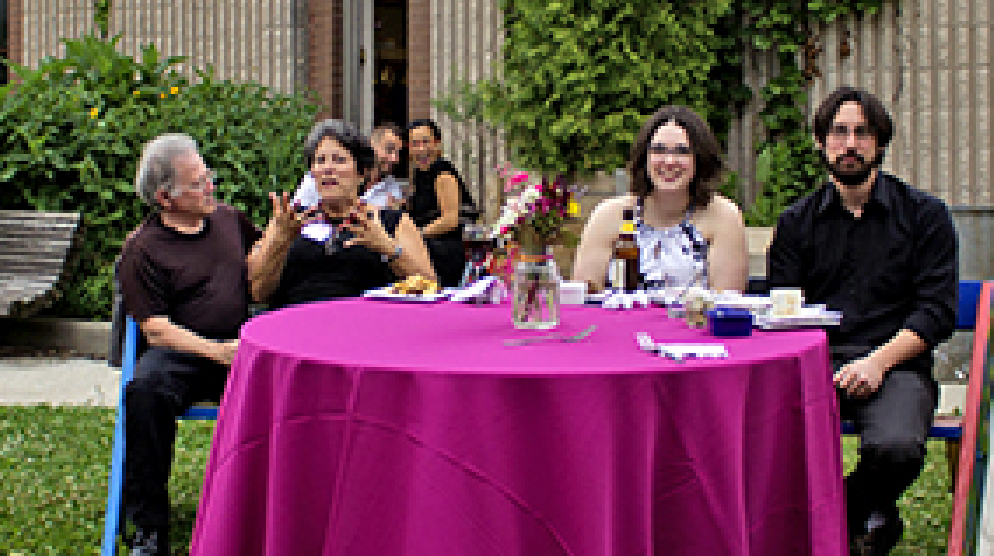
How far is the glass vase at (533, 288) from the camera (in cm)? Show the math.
Opposite edges: (536, 255), (536, 330)
Real size ≈ 20.8 cm
Apparent size = 330 - 255 = 75 px
Focal length ≈ 1460 px
Distance from the camera = focal length · real size / apparent size = 1460 · 20.8 / 75 = 404.9 cm
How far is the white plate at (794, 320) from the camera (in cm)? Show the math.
Opposite edges: (754, 321), (841, 317)
Real size ≈ 24.9 cm
Apparent size = √((841 - 754)² + (321 - 317)²) = 87 px
Distance from the camera = focal length · real size / apparent size = 1460 · 24.9 / 87 = 417.9 cm
